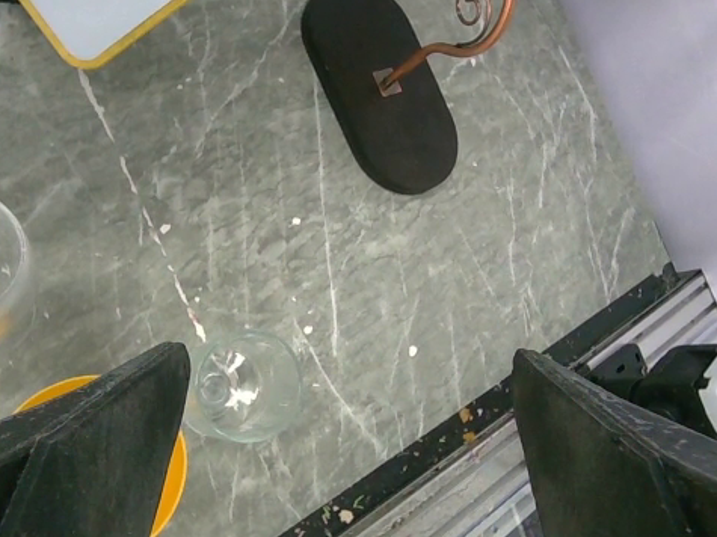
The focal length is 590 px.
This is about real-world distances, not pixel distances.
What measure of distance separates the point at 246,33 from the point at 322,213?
17.2cm

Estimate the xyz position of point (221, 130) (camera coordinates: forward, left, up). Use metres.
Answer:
(0.494, 0.115, 0.115)

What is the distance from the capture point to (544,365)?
0.13 metres

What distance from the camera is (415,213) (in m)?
0.58

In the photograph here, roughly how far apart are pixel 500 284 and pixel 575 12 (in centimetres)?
42.0

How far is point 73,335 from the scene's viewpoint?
0.41 meters

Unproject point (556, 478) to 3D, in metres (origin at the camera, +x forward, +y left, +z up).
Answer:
(0.118, -0.040, -0.043)

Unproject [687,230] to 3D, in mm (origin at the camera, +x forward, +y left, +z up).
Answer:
(786, -438, 51)

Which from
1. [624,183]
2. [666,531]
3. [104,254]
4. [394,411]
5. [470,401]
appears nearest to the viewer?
[666,531]

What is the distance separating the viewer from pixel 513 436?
58.4 centimetres

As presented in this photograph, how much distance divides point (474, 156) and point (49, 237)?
41.7 cm

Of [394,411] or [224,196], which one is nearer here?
[224,196]

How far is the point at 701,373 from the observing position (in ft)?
1.69

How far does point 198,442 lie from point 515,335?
33.7 centimetres

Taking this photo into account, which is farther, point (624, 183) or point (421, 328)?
point (624, 183)

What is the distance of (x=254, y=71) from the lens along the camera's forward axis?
1.709ft

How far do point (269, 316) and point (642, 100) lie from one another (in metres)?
0.58

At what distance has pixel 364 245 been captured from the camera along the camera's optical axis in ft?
1.78

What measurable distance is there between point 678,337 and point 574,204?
0.23 metres

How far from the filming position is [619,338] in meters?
0.69

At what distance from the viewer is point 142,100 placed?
18.37 inches

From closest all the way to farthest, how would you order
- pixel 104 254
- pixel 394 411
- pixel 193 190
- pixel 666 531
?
pixel 666 531 → pixel 104 254 → pixel 193 190 → pixel 394 411

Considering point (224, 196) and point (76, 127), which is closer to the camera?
point (76, 127)
